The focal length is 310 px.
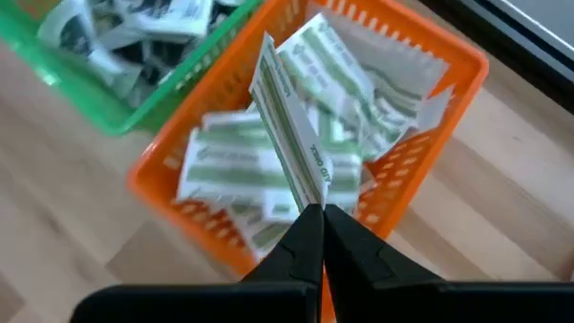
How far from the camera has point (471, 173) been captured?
19.4cm

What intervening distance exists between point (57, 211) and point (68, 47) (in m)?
0.10

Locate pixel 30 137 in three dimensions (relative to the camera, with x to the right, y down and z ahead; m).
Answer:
(-0.169, -0.016, 0.206)

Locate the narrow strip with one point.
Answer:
(308,185)

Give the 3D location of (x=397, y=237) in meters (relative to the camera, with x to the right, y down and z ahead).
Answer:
(0.069, 0.047, 0.188)

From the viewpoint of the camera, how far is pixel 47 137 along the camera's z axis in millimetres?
205

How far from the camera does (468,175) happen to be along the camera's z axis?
194 mm

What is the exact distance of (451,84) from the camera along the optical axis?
0.537 ft

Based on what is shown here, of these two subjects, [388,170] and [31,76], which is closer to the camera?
[388,170]

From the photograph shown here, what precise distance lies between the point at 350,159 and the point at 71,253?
17.8 centimetres

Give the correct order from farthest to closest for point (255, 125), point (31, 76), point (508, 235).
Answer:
point (31, 76), point (508, 235), point (255, 125)

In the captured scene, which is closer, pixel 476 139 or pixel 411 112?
pixel 411 112

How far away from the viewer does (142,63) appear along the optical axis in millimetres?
188

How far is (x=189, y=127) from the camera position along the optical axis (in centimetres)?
15.5

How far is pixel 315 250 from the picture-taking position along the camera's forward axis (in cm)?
7.0

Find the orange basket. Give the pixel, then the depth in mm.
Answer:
(434, 115), 158 mm

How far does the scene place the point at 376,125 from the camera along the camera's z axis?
0.535ft

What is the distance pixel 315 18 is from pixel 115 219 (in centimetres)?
17.0

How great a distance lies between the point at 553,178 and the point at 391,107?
12.4 cm
